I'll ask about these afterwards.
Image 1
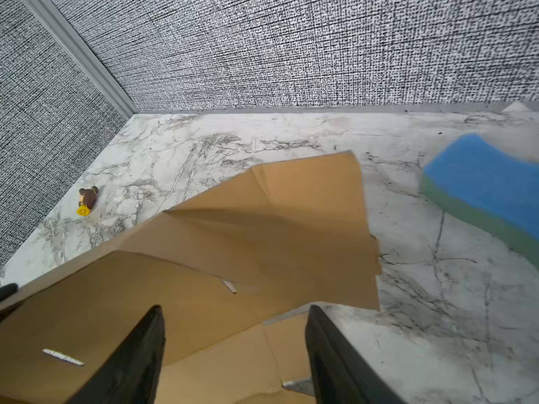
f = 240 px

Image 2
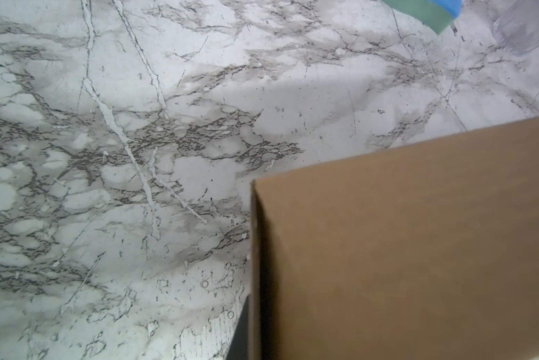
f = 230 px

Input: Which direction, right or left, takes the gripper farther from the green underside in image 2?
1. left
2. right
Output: 1
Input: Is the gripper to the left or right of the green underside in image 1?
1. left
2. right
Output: 1
